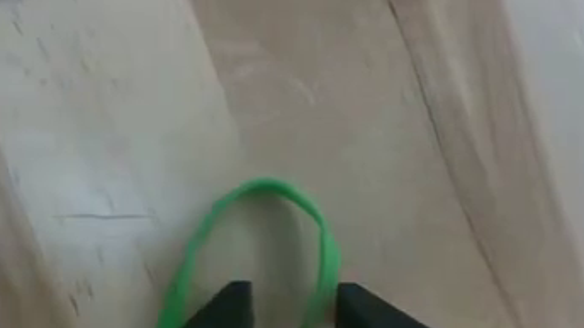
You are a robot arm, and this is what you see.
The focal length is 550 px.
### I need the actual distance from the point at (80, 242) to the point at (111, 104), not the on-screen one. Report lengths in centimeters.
Straight line: 2.7 centimeters.

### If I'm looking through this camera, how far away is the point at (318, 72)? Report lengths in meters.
0.108 meters from the camera.

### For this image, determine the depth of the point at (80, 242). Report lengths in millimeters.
It's roughly 101 millimeters from the lens.

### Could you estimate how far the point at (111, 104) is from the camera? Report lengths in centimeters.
10.3 centimeters or so.

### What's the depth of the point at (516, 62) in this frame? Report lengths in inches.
The point at (516, 62) sits about 4.4 inches away.

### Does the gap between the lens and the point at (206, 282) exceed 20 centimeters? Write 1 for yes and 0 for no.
0

